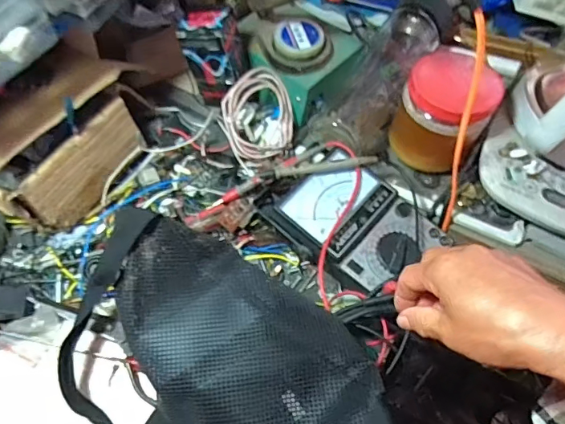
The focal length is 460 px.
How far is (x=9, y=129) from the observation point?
43.5cm

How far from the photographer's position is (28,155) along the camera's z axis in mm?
439

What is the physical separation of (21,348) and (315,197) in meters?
0.333

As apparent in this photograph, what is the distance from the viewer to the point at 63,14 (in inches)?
14.41

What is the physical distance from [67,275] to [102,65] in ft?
0.741

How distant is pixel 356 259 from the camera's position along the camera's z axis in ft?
1.561

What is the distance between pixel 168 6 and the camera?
528 millimetres

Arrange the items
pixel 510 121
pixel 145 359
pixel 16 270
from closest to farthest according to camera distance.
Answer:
pixel 145 359
pixel 16 270
pixel 510 121

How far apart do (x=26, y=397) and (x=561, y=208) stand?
560 millimetres

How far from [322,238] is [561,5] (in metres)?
0.412

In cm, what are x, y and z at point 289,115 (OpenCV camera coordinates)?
(0.8, -11.4, 55.2)

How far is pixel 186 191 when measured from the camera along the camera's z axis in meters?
0.535

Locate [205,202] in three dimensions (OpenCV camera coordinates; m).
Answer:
(-0.090, -0.011, 0.541)

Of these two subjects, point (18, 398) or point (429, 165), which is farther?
point (429, 165)

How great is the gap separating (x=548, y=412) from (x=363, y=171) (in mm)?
273

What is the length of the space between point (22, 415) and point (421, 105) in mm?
499

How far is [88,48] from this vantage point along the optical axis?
485 mm

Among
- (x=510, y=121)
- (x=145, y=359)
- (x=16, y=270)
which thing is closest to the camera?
(x=145, y=359)

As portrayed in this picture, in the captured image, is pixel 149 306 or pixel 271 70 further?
pixel 271 70

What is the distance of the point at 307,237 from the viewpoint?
0.478 metres

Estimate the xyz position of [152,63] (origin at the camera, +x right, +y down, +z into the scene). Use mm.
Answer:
(-159, -181, 557)

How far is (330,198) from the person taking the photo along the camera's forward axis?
0.500 metres

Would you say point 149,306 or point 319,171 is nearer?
point 149,306
